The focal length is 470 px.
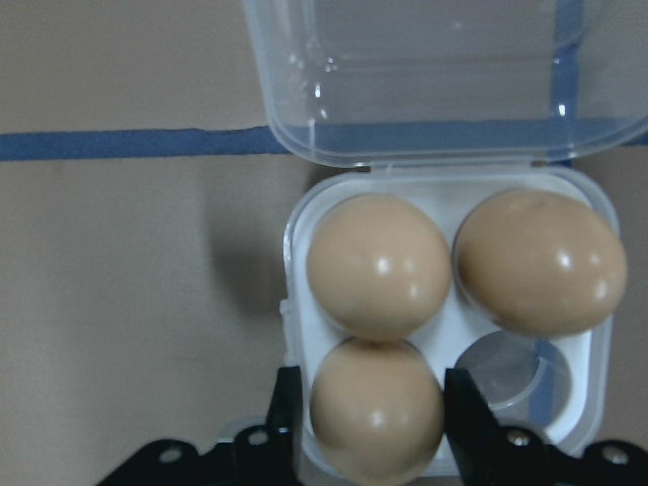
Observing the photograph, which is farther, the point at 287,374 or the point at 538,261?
the point at 287,374

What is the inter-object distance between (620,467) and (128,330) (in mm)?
170

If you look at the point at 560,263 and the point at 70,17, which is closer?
the point at 560,263

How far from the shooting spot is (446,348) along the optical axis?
0.513 feet

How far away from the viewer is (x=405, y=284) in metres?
0.12

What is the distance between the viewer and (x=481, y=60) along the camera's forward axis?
0.17m

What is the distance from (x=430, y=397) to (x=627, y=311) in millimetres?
107

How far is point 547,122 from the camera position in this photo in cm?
17.5

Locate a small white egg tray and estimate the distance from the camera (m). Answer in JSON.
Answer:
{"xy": [446, 187], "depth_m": 0.145}

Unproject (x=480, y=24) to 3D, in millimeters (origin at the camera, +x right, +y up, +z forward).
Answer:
(54, 78, 168)

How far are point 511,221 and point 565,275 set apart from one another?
0.78 inches

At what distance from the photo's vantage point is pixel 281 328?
0.19 m

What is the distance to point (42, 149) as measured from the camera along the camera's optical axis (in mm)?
177

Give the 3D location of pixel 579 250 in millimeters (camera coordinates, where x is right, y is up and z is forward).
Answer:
(64, -2, 120)

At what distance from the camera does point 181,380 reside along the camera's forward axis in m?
0.19

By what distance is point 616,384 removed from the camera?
192mm

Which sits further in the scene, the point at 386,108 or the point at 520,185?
the point at 386,108

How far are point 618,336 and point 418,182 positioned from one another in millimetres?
114
